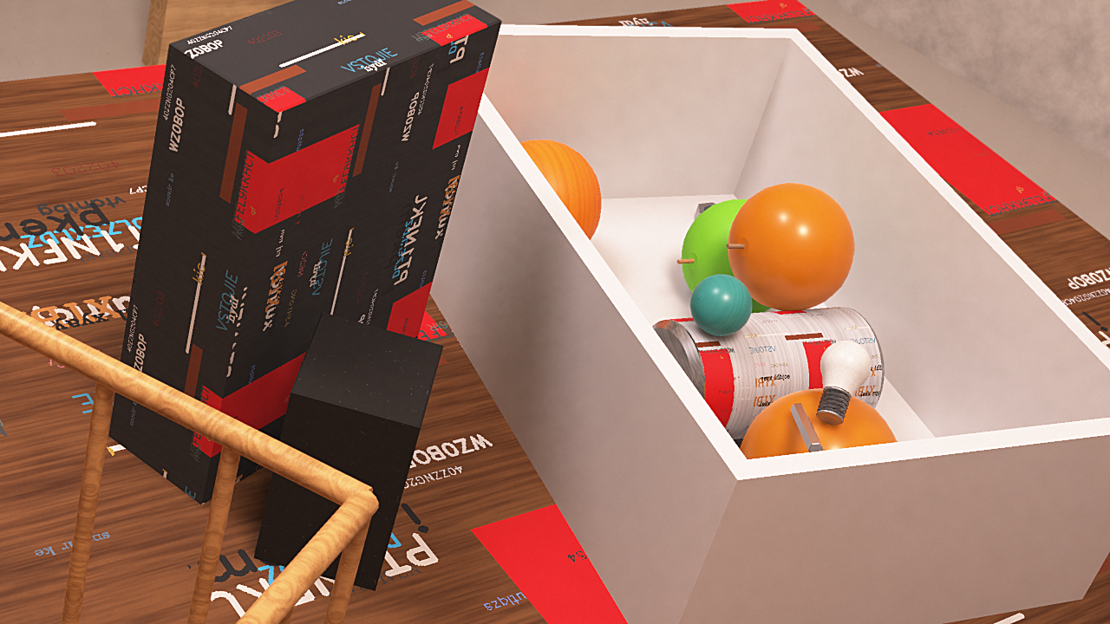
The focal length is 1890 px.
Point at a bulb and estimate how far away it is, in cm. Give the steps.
Pixel: (841, 379)
Edges: (840, 423), (847, 341)
Size in pixels = sqrt((847 - 840)**2 + (423 - 341)**2) = 82 px
Real size ~ 4.0 cm
Distance = focal length * real size / size in pixels = 1890 * 4.0 / 82 = 92.2 cm
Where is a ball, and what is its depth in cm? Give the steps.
Pixel: (721, 305)
Edges: (690, 305), (751, 305)
Size in pixels = 751 - 690 = 61 px
Real size ~ 3.1 cm
Distance = focal length * real size / size in pixels = 1890 * 3.1 / 61 = 96.0 cm
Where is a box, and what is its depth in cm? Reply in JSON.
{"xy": [352, 432], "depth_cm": 81.0}
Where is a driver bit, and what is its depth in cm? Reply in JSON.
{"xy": [806, 428], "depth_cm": 88.1}
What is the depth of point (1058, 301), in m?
0.99
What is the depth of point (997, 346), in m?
1.02
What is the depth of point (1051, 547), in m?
0.94
